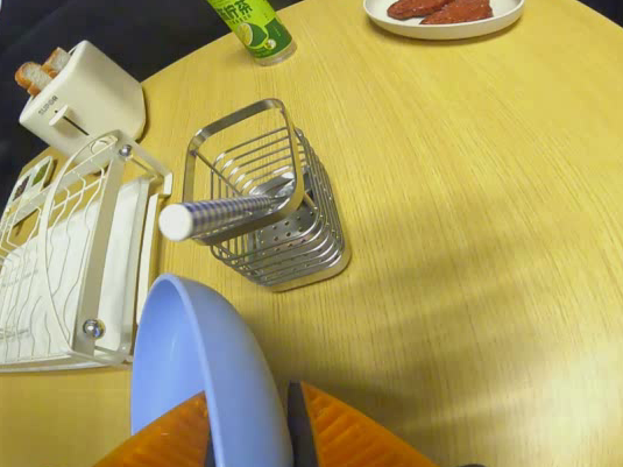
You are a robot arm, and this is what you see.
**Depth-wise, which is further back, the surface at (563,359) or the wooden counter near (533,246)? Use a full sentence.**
Comparing how far the surface at (563,359) and the wooden counter near (533,246) are from the camera, the farther is the wooden counter near (533,246).

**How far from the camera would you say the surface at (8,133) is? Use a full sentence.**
From the lens, the surface at (8,133) is about 25.6 inches away.

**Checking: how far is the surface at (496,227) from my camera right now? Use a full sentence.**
From where the picture was taken, the surface at (496,227) is about 9.2 inches away.

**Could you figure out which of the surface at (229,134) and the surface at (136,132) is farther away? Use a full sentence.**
Between the surface at (229,134) and the surface at (136,132), the more distant from the lens is the surface at (136,132).

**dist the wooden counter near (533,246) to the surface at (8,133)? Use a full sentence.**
Going straight from the wooden counter near (533,246) to the surface at (8,133) covers 38.7 inches.

